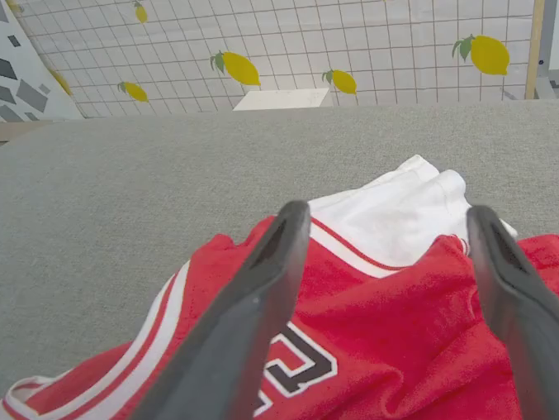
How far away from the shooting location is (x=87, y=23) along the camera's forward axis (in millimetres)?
1102

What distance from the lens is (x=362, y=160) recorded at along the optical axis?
0.34 m

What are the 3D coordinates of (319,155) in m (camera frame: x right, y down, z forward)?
(0.036, -0.048, 0.366)

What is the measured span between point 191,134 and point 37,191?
153 mm

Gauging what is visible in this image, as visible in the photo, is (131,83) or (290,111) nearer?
(290,111)

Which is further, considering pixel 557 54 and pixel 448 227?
pixel 557 54

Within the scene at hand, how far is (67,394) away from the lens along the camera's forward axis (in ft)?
0.76

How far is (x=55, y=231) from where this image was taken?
1.262 feet

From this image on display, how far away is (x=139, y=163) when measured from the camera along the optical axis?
44.1 cm

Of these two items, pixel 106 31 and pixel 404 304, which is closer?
pixel 404 304

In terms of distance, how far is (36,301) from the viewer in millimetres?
325

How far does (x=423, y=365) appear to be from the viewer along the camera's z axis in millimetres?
178

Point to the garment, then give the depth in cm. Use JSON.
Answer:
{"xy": [390, 327], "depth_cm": 18.7}

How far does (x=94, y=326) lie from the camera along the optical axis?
289 mm

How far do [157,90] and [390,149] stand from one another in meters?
0.97

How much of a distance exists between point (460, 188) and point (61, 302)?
28.4 cm

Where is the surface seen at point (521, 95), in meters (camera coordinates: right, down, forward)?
(0.538, -0.255, 0.807)

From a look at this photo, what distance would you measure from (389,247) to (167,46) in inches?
38.77
